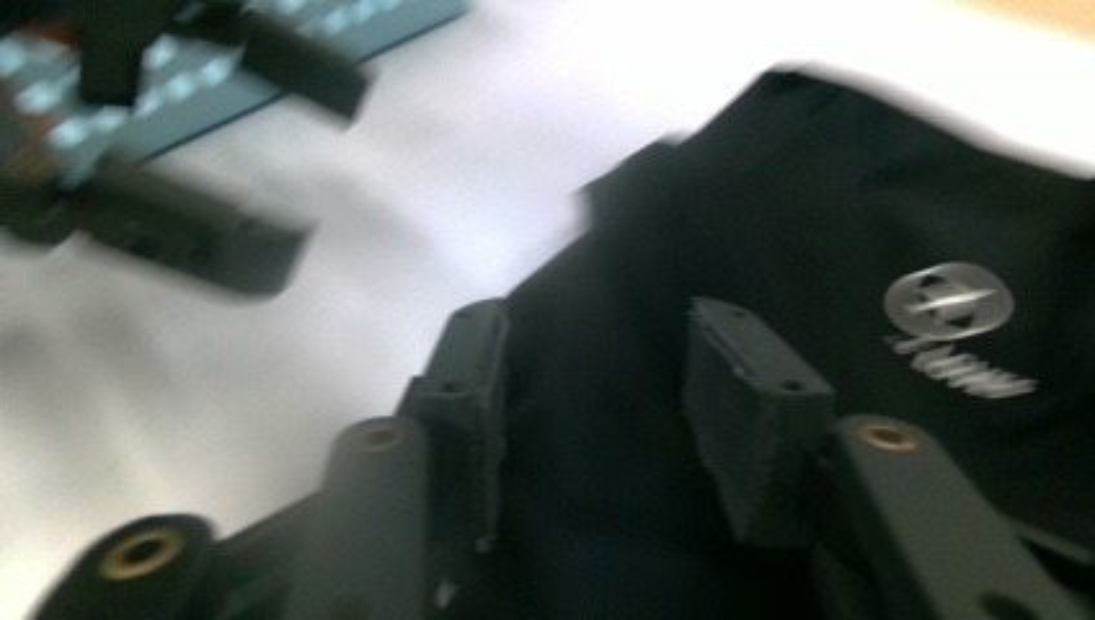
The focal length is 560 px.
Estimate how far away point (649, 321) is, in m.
0.170
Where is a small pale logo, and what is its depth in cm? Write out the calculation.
Position in the image: (949, 311)
Edges: (889, 318), (1007, 286)
Span in pixels = sqrt((1007 - 889)^2 + (318 - 286)^2) = 122 px
Physical span: about 3.7 cm
Distance = focal length * physical span / span in pixels = 560 * 3.7 / 122 = 17.0 cm
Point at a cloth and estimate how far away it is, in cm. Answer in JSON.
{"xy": [838, 233], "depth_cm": 18.6}
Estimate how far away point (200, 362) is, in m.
0.183
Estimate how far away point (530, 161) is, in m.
0.227
